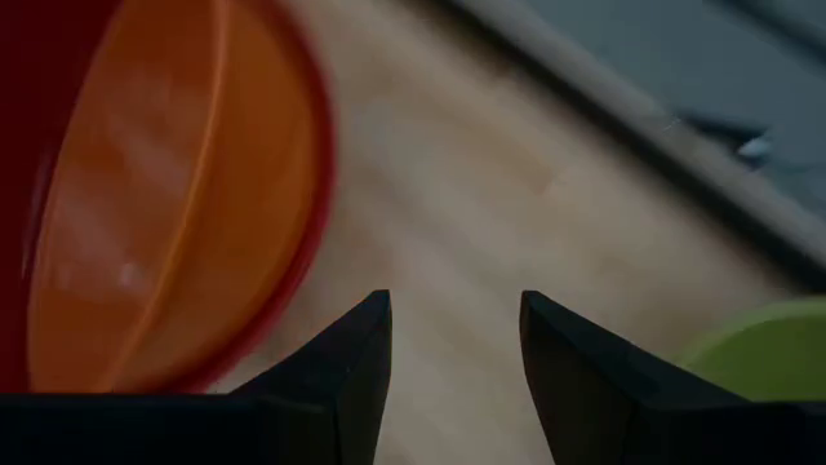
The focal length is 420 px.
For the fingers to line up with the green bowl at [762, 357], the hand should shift 6.5in right.
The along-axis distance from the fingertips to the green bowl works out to 3.1in.
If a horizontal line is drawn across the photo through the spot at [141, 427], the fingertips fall above it.
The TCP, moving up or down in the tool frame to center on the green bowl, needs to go 3.0in down.
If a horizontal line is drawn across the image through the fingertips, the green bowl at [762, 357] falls below it.
